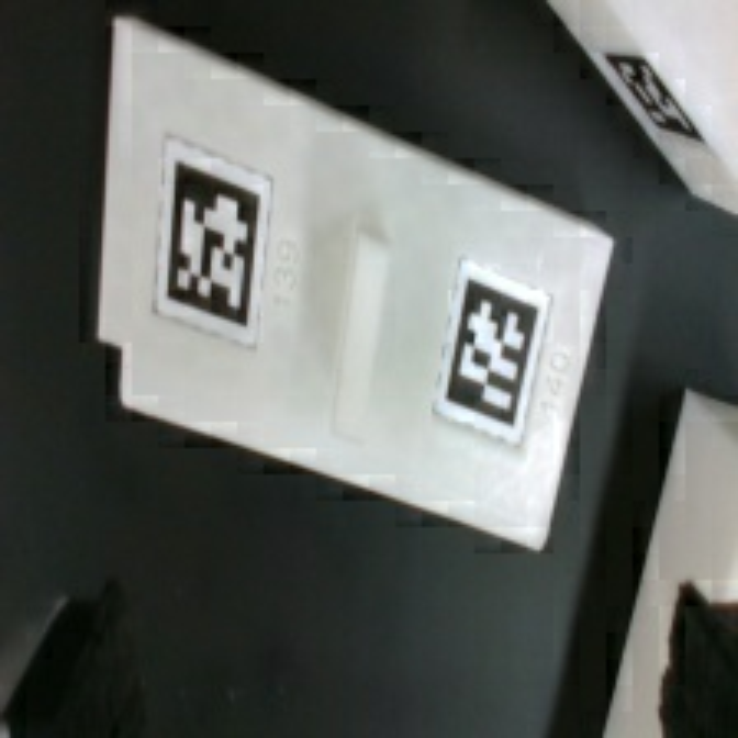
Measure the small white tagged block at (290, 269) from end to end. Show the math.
Actual size ≈ 12.3 cm
Endpoints: (108, 206), (581, 370)
Size in the image = √((581 - 108)² + (370 - 206)²) = 501 px
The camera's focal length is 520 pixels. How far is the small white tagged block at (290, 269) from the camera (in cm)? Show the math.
Depth = focal length × actual size / size in the image = 520 × 12.3 / 501 = 12.8 cm
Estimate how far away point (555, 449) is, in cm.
14.6
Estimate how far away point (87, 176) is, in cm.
13.6
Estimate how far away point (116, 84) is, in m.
0.121
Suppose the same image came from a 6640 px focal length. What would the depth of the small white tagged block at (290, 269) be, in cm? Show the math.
Depth = focal length × actual size / size in the image = 6640 × 12.3 / 501 = 163.0 cm
